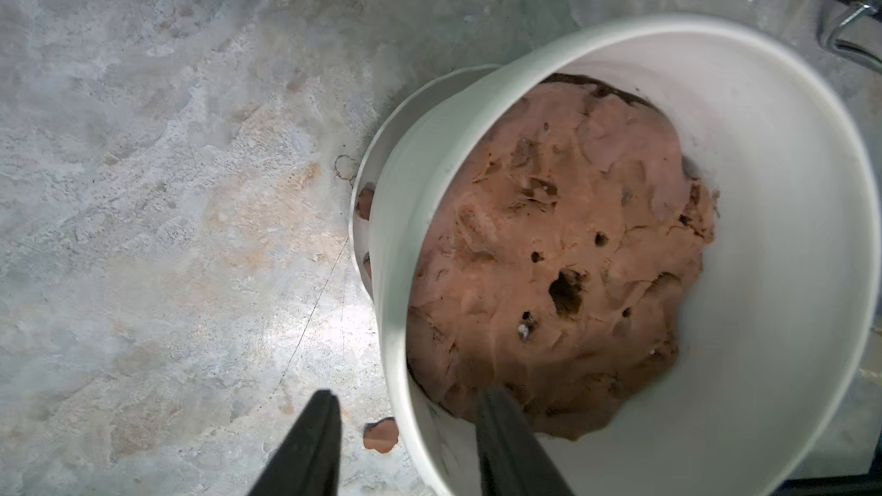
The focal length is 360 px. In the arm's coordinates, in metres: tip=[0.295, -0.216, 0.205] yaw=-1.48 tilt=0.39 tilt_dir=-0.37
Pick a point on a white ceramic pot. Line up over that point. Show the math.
White ceramic pot: at (797, 254)
Spot straight below the gripper: (401, 366)
Gap right in the image ≈ 0.185 m
Gap up in the image ≈ 0.019 m
Image right, in the arm's axes = (cos(yaw), sin(yaw)) = (cos(-1.48), sin(-1.48)) = (0.091, -0.996)
Image up, in the arm's axes = (-sin(yaw), cos(yaw)) = (0.996, 0.091)
Move = gap right * image right + gap up * image up = 0.185 * (0.091, -0.996) + 0.019 * (0.996, 0.091) = (0.036, -0.183) m
Goal = tip + move = (0.295, -0.216) + (0.036, -0.183) = (0.331, -0.399) m
Distance to move = sqrt(0.036^2 + (-0.183)^2) = 0.187 m
Lined up before moving (within 0.02 m)? 0.187 >= 0.02, so no
